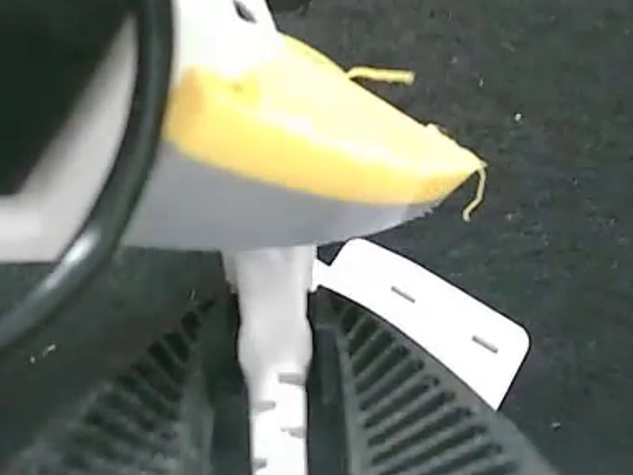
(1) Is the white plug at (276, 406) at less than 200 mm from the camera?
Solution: yes
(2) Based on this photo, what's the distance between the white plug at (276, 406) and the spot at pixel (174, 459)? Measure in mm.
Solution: 28
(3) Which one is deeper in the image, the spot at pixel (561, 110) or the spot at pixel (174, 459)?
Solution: spot at pixel (561, 110)
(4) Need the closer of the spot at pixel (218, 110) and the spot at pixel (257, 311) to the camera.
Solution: spot at pixel (218, 110)
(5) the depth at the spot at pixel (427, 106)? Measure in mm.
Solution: 216
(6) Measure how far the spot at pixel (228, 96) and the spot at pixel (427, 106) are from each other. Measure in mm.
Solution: 144
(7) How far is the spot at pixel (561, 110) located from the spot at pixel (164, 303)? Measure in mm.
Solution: 127
